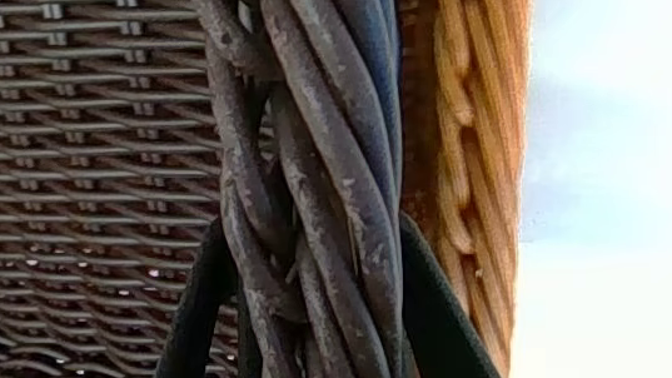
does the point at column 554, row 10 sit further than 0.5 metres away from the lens No
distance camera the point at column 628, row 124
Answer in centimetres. Close to 26.4 centimetres.
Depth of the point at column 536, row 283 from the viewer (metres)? About 0.294 metres from the camera.
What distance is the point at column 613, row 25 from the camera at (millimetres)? Looks like 255 millimetres.
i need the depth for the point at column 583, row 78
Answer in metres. Somewhere near 0.263 metres.
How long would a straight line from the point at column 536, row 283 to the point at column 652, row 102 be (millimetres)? Roughly 73 millimetres.
